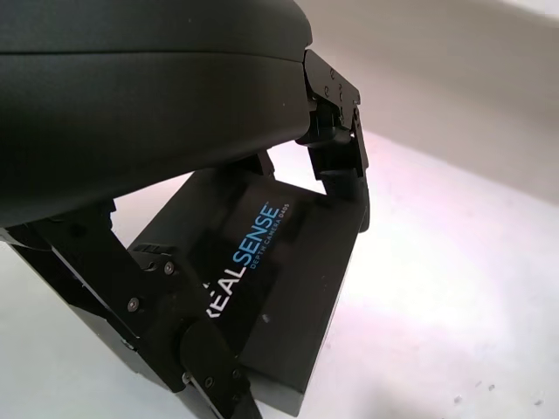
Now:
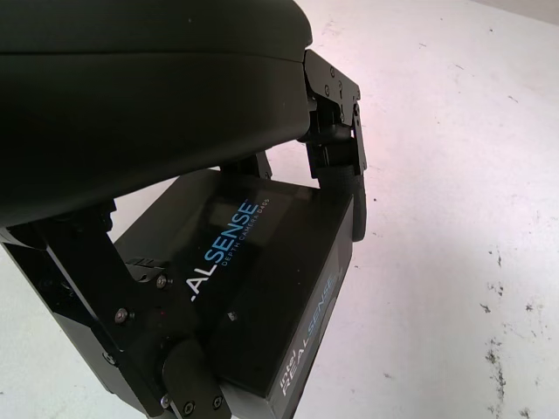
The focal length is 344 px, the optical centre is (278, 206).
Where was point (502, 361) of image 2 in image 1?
out of view
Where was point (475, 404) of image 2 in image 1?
out of view
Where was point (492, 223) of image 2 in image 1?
out of view
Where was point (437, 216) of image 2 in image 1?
out of view
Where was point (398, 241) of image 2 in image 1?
out of view
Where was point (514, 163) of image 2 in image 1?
out of view
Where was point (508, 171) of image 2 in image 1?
out of view
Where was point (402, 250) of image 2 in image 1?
out of view
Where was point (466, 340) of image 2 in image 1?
out of view
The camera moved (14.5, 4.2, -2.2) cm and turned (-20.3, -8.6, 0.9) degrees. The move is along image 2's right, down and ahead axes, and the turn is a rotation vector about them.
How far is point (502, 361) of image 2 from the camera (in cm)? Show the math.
Same point in image 1: out of view, so can't triangulate
Depth by eye ~ 22.6 cm
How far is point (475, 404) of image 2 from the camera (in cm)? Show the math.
Same point in image 1: out of view, so can't triangulate
Depth by eye ~ 20.7 cm
